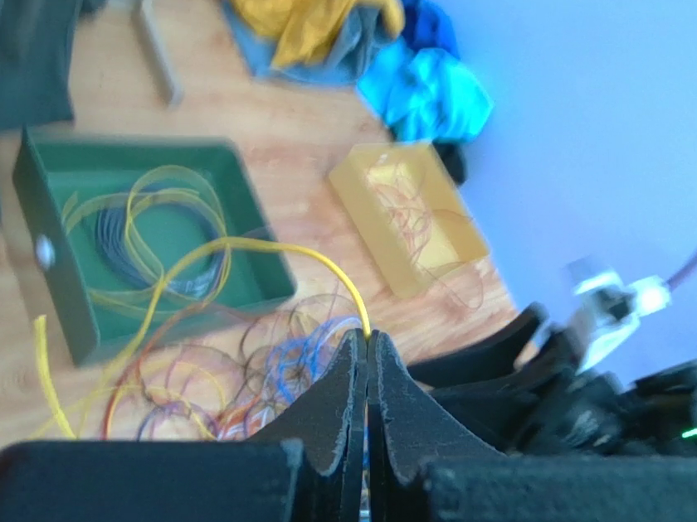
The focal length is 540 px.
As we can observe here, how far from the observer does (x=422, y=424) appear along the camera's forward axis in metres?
0.082

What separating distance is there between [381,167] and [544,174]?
0.938 feet

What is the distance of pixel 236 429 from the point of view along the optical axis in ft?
1.573

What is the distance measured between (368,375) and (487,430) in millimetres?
297

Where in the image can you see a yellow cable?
(270, 244)

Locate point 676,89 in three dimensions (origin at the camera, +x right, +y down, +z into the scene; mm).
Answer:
(458, -239, 735)

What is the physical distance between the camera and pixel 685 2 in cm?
71.6

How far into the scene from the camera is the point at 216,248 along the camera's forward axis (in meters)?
0.561

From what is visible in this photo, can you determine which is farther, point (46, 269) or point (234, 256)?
point (234, 256)

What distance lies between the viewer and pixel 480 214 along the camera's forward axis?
3.187 feet

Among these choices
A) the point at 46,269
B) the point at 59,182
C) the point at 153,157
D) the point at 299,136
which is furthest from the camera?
the point at 299,136

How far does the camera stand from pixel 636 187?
0.784 meters

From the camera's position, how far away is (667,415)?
34.4 cm

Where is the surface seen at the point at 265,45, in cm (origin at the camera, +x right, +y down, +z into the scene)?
(-11.6, -30.0, 76.5)

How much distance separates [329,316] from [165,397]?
0.697 feet

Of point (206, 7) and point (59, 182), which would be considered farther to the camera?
point (206, 7)

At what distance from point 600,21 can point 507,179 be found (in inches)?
10.73

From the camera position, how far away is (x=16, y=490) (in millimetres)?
32
